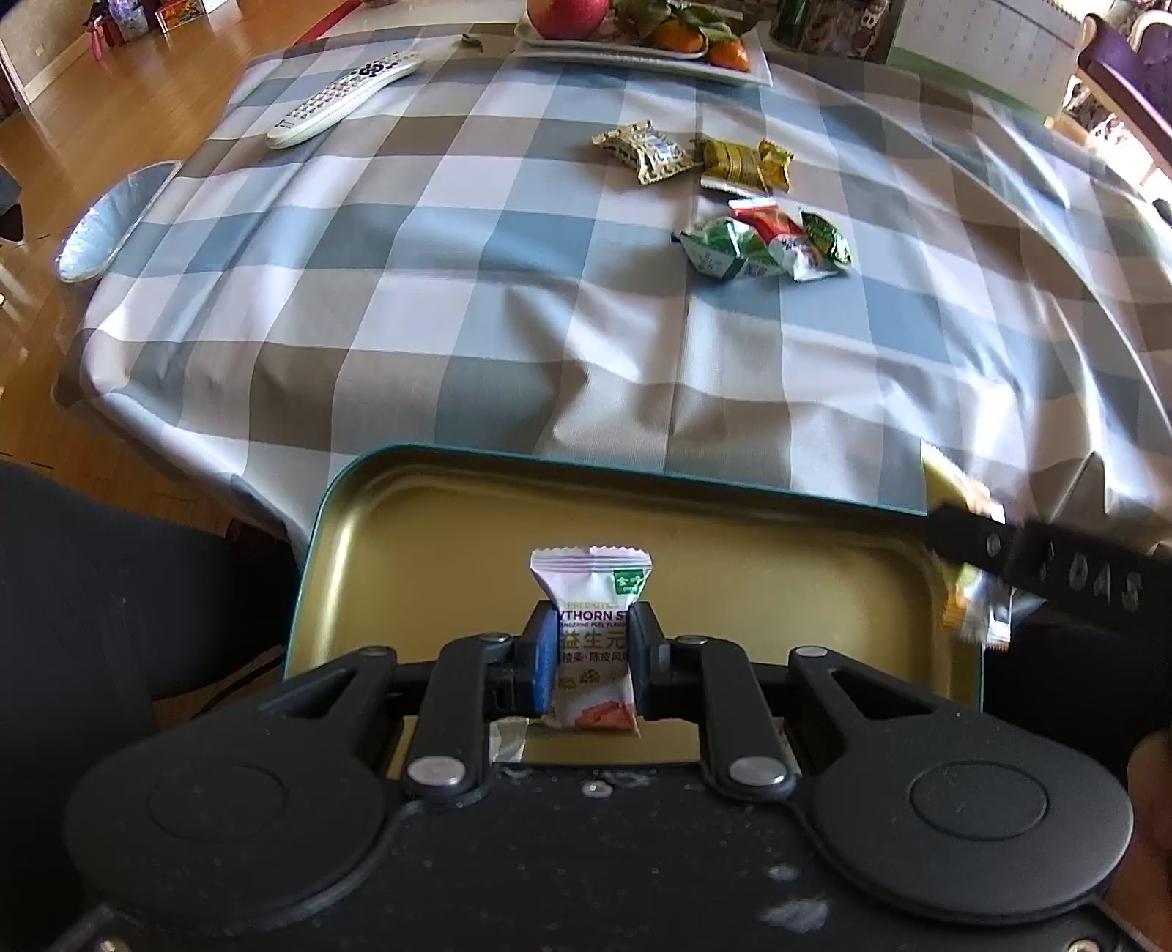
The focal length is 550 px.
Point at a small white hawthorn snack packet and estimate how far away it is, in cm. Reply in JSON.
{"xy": [592, 629], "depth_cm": 13.8}
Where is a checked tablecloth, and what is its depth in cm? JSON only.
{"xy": [439, 293], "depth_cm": 31.3}
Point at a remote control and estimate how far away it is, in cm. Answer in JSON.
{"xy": [341, 99], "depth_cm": 36.6}
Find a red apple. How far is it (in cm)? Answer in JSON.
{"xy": [567, 15], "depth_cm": 36.3}
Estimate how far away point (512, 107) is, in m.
0.395
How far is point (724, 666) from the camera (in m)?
0.092
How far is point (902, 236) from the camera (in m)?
0.363
